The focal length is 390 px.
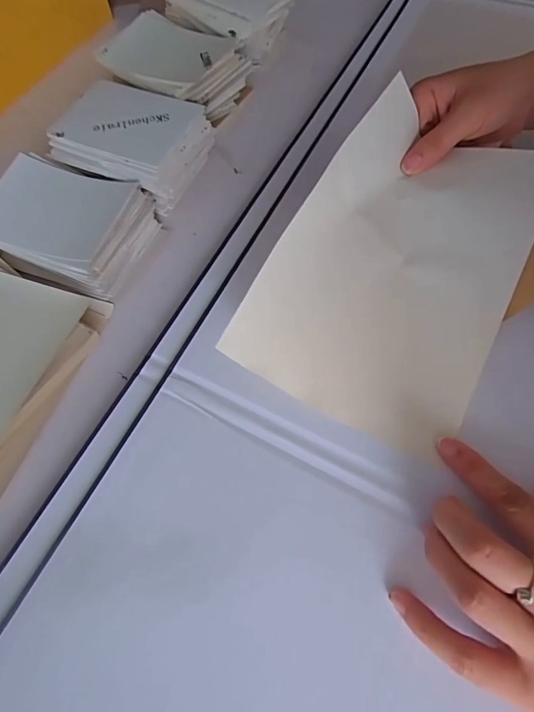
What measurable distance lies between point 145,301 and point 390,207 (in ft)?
0.67

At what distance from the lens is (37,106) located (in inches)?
15.57

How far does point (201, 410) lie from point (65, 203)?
0.676 ft

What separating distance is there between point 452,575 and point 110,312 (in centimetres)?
27.7

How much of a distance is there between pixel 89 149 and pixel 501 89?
1.033ft

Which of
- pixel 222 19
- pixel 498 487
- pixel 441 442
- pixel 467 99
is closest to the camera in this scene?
pixel 498 487

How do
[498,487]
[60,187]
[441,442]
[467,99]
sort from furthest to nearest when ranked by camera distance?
[60,187], [467,99], [441,442], [498,487]

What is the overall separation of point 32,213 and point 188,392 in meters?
0.20

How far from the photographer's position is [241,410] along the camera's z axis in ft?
0.85

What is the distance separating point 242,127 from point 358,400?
0.30 metres

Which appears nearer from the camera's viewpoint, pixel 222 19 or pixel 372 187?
pixel 372 187

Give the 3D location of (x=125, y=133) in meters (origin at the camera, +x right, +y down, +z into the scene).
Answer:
(-0.118, -0.186, 0.314)

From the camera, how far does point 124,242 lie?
301 mm

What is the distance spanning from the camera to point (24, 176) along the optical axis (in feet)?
1.01

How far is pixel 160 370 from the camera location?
0.28m

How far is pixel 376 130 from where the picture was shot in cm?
27.7

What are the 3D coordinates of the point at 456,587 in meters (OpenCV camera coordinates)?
(0.085, 0.104, 0.186)

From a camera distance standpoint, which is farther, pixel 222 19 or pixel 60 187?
pixel 222 19

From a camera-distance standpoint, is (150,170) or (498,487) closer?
(498,487)

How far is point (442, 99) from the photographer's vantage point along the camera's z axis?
11.15 inches

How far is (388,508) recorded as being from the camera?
0.23m

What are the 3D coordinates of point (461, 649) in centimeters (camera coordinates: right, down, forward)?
(8.8, 13.3, 18.9)

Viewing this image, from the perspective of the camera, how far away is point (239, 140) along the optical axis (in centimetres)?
37.5
